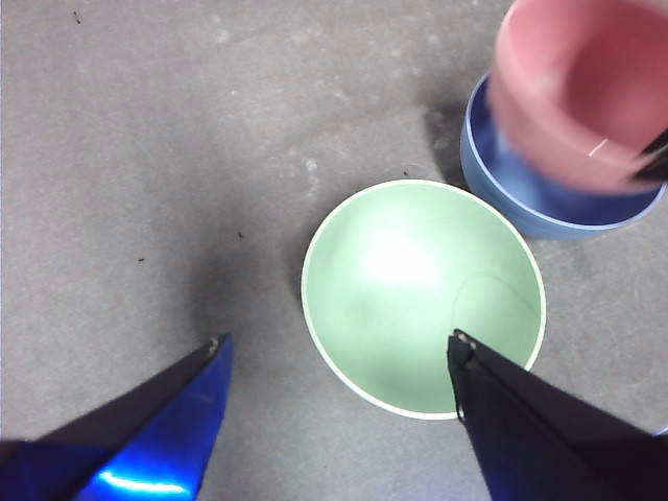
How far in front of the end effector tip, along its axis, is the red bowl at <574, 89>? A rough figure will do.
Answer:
Close to 0.28 meters.
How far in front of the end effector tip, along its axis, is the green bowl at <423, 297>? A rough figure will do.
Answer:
Close to 0.21 meters.
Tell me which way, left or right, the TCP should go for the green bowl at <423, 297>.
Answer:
Right, no doubt.
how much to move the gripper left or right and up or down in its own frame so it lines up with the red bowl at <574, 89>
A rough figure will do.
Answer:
It's 0.18 meters right and 0.06 meters up in the gripper's frame.
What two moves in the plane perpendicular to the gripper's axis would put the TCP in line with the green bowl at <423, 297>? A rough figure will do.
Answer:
Move 0.06 meters right and 0.09 meters down.
